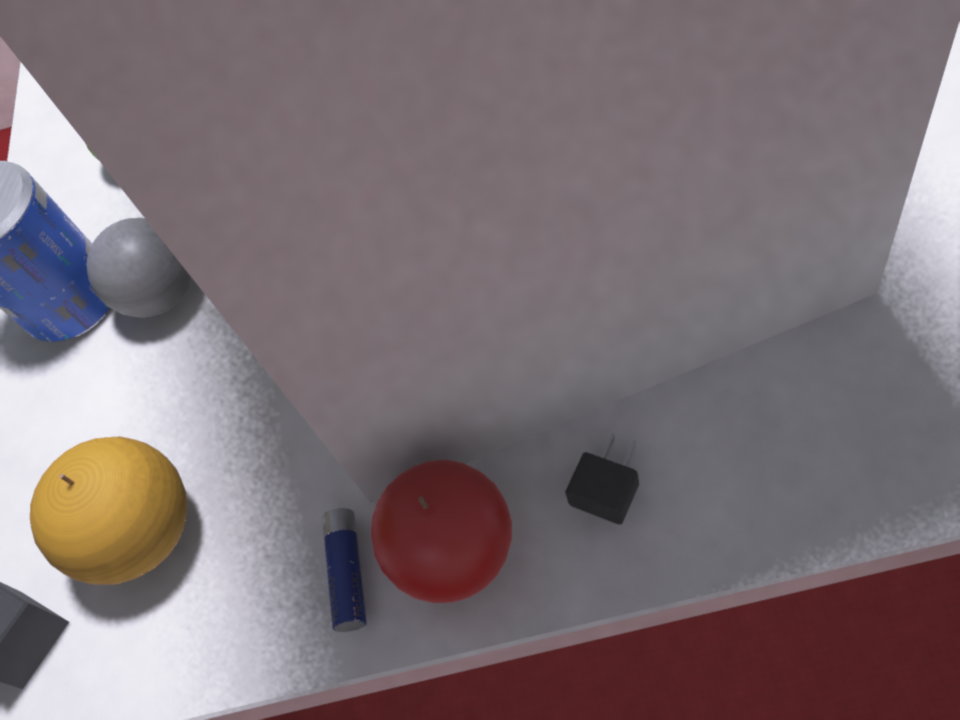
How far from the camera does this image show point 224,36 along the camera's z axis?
271 millimetres

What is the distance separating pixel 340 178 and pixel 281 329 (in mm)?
83

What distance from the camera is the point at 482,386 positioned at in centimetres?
47.5

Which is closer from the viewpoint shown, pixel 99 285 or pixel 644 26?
pixel 644 26

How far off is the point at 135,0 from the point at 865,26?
10.55 inches

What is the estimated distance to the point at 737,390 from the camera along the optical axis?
20.70 inches

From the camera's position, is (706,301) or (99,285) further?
(99,285)

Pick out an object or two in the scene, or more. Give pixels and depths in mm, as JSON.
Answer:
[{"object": "ball", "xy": [135, 270], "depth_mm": 588}]

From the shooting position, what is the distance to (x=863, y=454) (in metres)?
0.49

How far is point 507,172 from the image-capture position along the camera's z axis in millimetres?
356

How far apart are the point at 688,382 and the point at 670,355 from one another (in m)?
0.03

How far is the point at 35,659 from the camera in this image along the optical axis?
0.52 meters

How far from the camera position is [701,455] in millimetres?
510

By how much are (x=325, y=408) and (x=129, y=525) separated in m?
0.14

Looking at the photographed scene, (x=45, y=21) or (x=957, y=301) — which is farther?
(x=957, y=301)

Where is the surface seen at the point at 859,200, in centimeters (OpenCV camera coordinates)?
(18.7, -7.9, 45.5)

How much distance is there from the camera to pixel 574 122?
1.137ft

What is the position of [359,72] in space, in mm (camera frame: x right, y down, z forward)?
(-39, -93, 297)
